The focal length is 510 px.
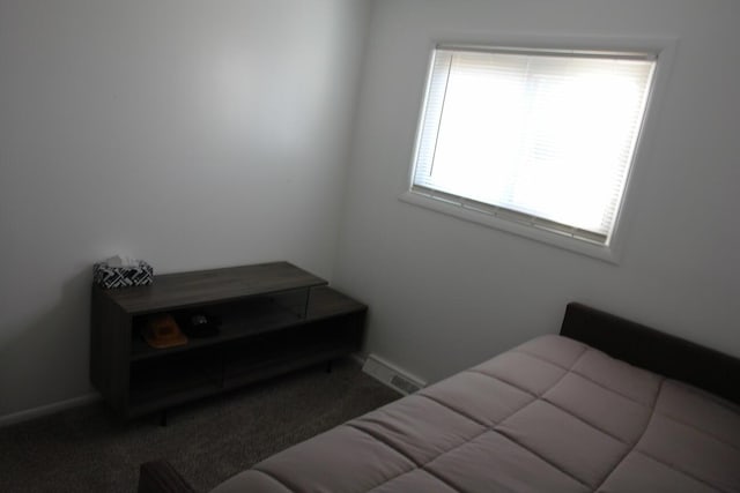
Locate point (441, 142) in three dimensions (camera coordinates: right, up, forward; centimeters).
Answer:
(41, 60, 295)

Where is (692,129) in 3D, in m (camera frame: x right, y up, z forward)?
(1.31, 0.48, 2.08)

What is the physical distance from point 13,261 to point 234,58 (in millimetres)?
1374

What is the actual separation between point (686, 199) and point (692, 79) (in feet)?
1.59

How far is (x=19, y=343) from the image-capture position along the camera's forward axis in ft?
7.27

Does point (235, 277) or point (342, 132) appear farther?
point (342, 132)

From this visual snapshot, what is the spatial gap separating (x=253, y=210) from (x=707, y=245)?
2.22 metres

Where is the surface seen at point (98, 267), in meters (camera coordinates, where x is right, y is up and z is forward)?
(-1.23, -0.09, 2.30)

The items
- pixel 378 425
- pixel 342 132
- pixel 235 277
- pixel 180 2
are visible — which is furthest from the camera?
pixel 342 132

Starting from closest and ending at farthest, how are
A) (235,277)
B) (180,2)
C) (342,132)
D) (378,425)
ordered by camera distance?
(378,425)
(180,2)
(235,277)
(342,132)

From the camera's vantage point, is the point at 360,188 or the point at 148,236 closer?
the point at 148,236

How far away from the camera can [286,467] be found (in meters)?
1.25

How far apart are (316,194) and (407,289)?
833 millimetres

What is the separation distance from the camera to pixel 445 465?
4.46ft

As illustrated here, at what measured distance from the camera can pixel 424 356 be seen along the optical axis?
305 cm

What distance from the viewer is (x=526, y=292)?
2.59 m

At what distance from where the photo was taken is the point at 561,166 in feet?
8.20

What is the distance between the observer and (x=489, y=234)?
2.70m

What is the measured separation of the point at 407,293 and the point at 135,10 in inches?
79.6

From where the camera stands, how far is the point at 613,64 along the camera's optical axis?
229cm

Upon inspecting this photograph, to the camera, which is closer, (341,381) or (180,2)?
(180,2)

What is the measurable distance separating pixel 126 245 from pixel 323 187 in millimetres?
1257

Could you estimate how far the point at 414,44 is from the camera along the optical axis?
116 inches
